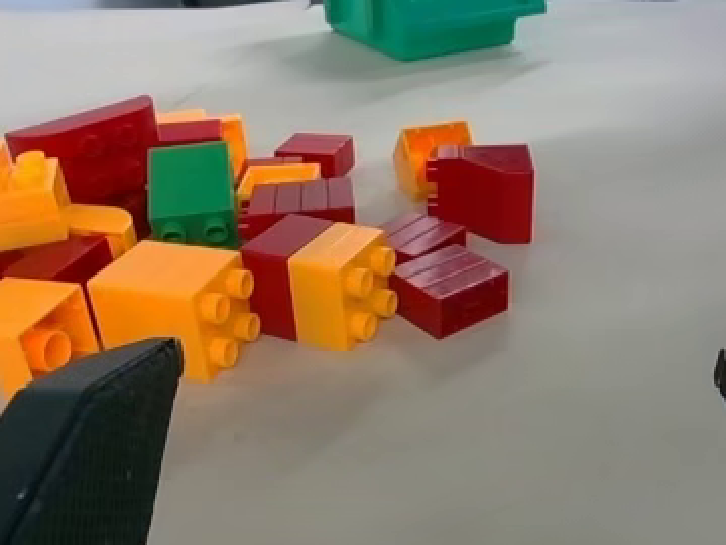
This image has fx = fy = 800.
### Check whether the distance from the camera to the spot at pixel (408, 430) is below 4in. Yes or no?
no

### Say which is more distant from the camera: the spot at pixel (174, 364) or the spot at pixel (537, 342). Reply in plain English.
The spot at pixel (537, 342) is further.

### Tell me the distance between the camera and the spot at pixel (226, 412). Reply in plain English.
The spot at pixel (226, 412) sits about 9.5in away.

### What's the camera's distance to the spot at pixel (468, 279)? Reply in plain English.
Close to 10.6in.

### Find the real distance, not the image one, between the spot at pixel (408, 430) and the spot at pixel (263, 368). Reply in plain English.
My estimate is 2.3in.

